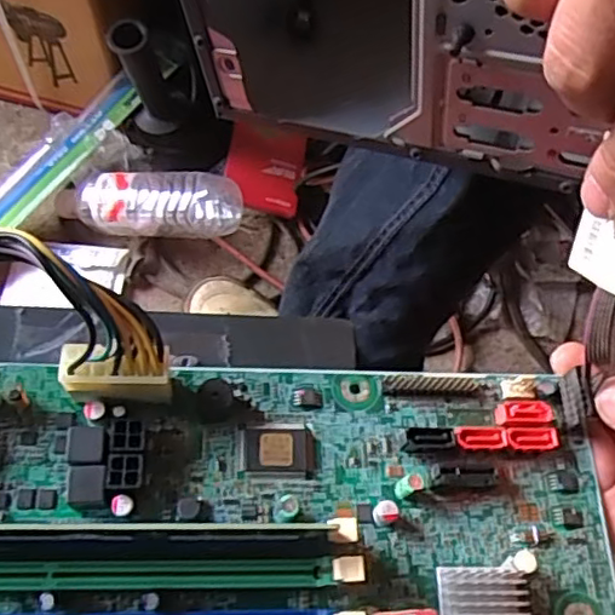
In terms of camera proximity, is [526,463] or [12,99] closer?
[526,463]

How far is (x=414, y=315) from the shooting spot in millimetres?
520

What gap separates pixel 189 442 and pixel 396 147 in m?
0.152

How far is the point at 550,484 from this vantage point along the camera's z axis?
0.232m

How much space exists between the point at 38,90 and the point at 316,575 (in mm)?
795

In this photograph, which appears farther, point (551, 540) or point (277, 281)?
point (277, 281)

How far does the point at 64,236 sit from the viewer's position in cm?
81.6

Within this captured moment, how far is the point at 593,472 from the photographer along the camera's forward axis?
235mm

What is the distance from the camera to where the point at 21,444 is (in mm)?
217

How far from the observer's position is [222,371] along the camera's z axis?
0.766ft

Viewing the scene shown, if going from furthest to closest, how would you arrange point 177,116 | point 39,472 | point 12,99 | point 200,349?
1. point 12,99
2. point 177,116
3. point 200,349
4. point 39,472

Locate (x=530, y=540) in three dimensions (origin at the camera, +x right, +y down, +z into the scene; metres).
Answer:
(0.071, 0.074, 0.222)

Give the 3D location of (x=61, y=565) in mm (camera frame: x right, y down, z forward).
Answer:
(-70, 74, 198)

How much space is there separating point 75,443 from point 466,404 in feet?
0.421

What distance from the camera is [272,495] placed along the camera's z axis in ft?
0.720

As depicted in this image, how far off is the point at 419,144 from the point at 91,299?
0.155 metres

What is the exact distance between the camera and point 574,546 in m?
0.225

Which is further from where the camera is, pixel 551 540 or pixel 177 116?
pixel 177 116

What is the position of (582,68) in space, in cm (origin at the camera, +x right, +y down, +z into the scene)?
(5.9, -5.1, 14.9)

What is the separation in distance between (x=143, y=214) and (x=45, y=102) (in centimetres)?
24.7

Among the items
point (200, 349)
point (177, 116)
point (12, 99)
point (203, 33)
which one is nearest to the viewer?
point (200, 349)

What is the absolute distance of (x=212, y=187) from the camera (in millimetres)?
716

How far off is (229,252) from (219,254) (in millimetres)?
22
